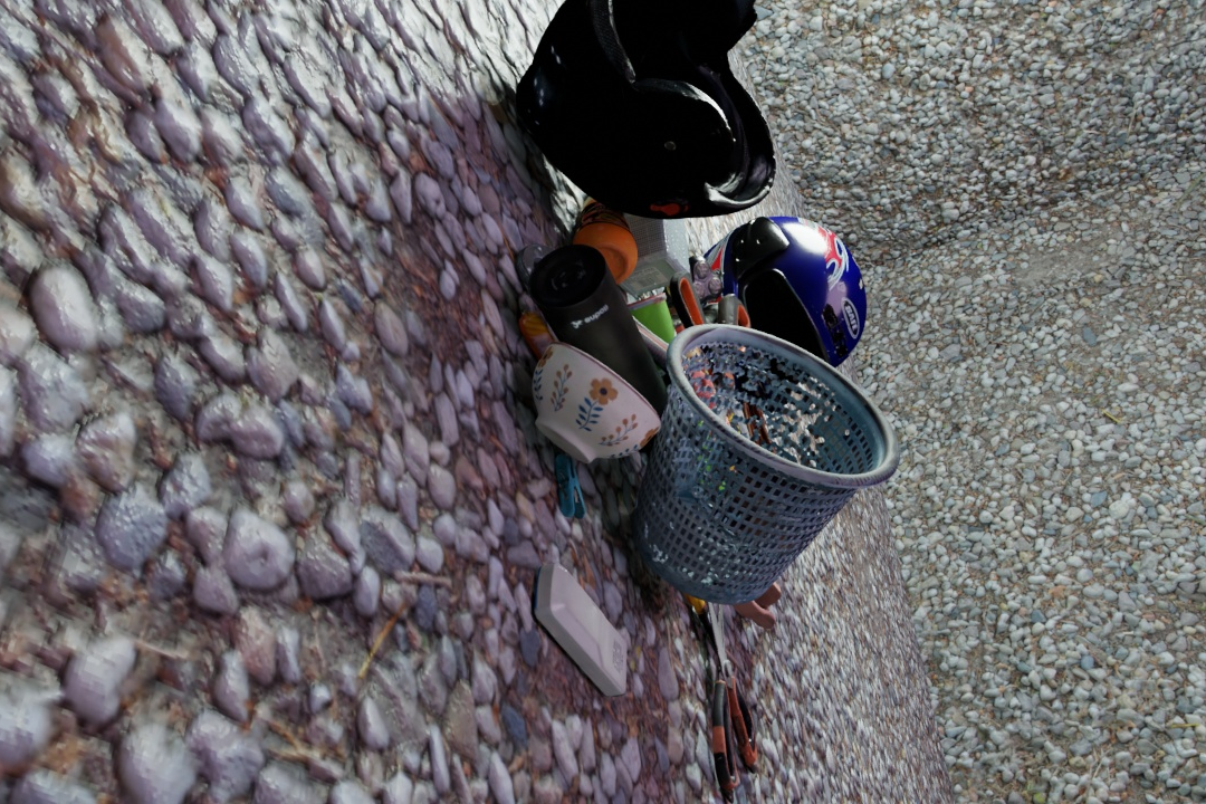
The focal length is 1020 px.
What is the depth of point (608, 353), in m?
0.897
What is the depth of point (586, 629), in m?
0.769
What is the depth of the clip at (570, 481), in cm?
84.6
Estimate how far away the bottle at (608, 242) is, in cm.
107.7
